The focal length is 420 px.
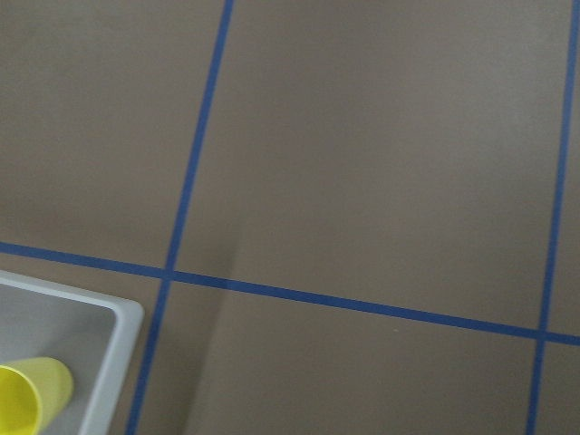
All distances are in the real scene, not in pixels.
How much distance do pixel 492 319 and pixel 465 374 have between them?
6.5 centimetres

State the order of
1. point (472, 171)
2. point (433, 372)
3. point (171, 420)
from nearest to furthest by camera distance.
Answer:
point (171, 420)
point (433, 372)
point (472, 171)

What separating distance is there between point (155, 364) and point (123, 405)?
0.158 ft

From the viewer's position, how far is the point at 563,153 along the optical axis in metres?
0.48

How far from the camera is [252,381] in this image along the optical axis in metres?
0.42

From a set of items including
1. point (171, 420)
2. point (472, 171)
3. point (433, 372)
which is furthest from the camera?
point (472, 171)

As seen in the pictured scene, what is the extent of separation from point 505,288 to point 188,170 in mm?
358

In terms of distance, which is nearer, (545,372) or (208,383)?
(208,383)

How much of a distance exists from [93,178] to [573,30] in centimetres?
56.9

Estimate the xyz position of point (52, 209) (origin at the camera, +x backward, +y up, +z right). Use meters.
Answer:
(-0.418, 0.010, -0.236)

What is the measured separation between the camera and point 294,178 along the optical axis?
1.458ft

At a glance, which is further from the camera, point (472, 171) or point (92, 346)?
point (472, 171)

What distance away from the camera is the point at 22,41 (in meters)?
0.43

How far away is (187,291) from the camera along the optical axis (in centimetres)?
42.2

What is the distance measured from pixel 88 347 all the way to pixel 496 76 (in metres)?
0.52

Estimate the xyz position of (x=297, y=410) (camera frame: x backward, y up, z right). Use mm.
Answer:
(-419, -189, 7)

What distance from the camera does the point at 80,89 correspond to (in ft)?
1.42

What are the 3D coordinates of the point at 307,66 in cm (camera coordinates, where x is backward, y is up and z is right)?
(-45.9, 16.7, 1.9)

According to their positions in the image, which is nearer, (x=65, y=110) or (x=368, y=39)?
(x=65, y=110)

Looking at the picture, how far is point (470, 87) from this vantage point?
475mm

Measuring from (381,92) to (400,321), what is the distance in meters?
0.25

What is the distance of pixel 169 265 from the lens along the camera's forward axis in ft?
1.39

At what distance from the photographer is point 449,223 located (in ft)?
1.49
